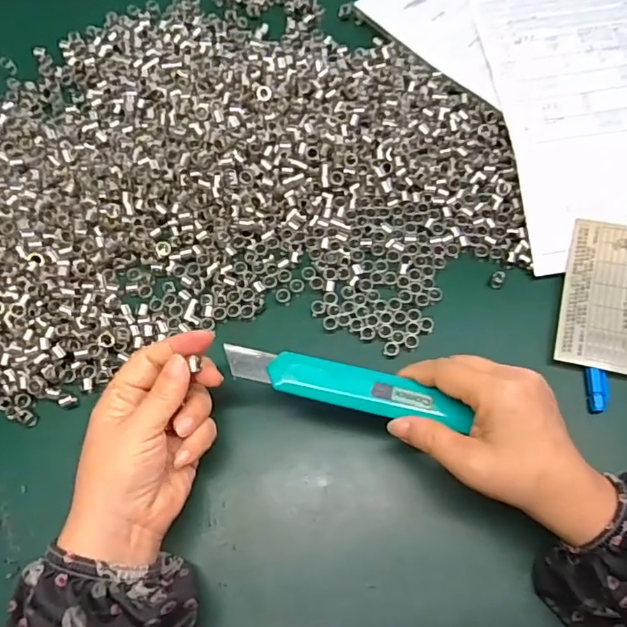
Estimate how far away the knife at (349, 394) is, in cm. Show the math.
Opposite edges: (225, 358), (473, 416)
Physical span across the line of sight ≈ 15.0 cm
Span in pixels = sqrt((473 - 225)^2 + (416 - 358)^2) = 255 px
Focal length ≈ 540 px
Distance = focal length * physical span / span in pixels = 540 * 15.0 / 255 = 31.8 cm
